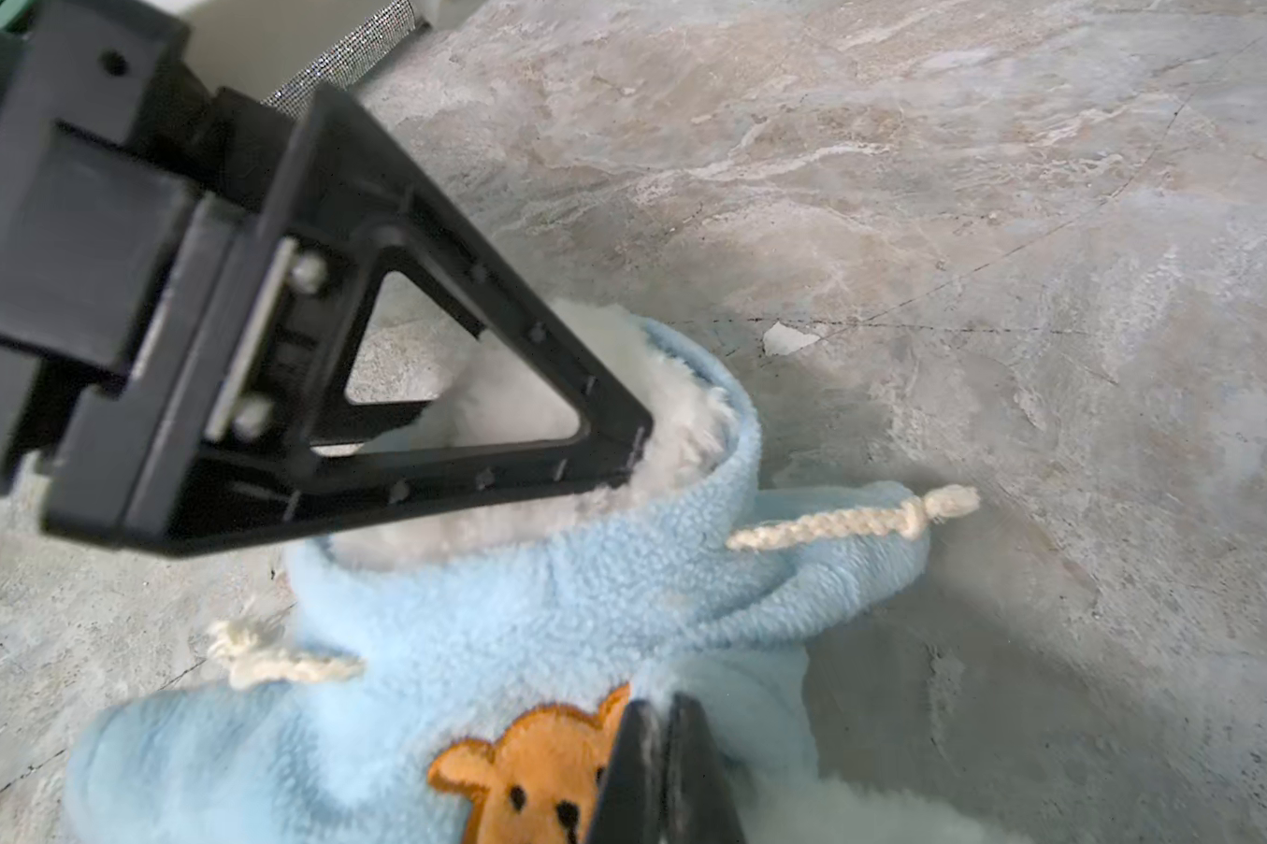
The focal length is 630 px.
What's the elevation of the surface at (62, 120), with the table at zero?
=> 16.6cm
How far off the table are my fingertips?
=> 9.4cm
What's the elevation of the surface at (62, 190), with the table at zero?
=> 16.2cm
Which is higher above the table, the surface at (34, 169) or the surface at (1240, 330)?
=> the surface at (34, 169)
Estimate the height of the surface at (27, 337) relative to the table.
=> 15.3cm
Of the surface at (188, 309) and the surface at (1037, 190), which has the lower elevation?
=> the surface at (1037, 190)
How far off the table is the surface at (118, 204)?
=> 15.8cm
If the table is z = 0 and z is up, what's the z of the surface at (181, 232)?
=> 15.3cm
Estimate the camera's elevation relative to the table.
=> 19.8cm
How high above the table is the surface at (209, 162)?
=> 15.3cm
